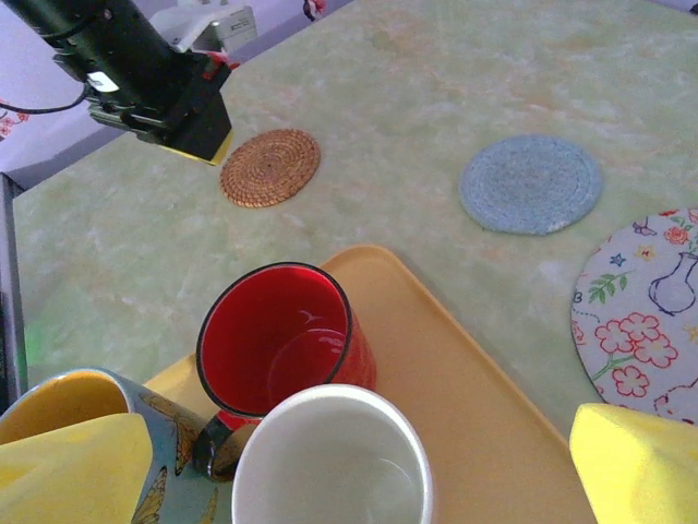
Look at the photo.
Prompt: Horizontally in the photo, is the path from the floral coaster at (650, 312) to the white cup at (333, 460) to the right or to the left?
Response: Left.

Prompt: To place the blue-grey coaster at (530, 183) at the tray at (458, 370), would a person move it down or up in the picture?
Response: Down.

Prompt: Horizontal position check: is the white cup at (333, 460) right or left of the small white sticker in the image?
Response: Right.

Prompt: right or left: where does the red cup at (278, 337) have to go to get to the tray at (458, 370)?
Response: Right.

